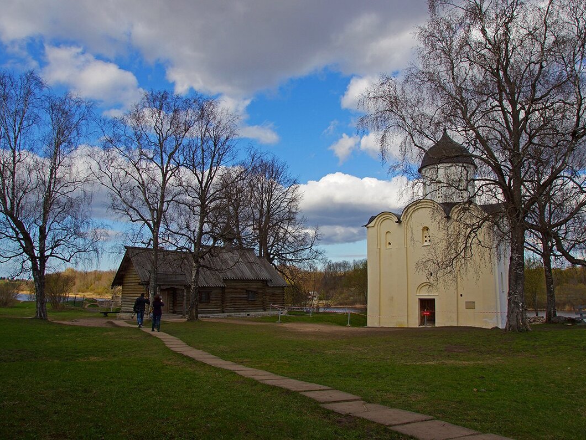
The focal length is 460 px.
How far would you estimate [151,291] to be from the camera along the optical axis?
27615mm

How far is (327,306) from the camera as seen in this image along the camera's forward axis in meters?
76.4

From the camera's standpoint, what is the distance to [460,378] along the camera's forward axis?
9569mm

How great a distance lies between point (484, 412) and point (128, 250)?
31172 mm

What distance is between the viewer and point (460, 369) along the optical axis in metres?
10.7

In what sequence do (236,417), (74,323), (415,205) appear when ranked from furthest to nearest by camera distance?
(415,205)
(74,323)
(236,417)

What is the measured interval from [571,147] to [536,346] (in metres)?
7.24

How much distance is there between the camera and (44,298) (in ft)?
84.5

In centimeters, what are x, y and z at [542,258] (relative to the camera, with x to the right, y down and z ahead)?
(1458, 226, 2677)

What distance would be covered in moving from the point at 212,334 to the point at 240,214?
48.5 ft

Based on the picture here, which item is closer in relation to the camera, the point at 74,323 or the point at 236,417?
the point at 236,417

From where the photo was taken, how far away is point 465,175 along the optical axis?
19.1 meters

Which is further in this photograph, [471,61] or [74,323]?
[74,323]

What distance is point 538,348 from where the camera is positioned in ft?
46.7

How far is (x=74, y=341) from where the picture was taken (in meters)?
15.2

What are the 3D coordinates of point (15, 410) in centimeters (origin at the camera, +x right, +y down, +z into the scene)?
(-353, 243, 600)

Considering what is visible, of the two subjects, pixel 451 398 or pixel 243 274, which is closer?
pixel 451 398

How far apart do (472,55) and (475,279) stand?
15007 millimetres

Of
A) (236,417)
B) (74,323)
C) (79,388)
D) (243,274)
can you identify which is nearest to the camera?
(236,417)

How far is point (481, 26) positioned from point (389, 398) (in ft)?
52.5

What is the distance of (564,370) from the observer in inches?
412

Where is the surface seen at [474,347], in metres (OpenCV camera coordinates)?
(6.01, 4.20, 15.19)

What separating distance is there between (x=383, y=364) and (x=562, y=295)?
216ft
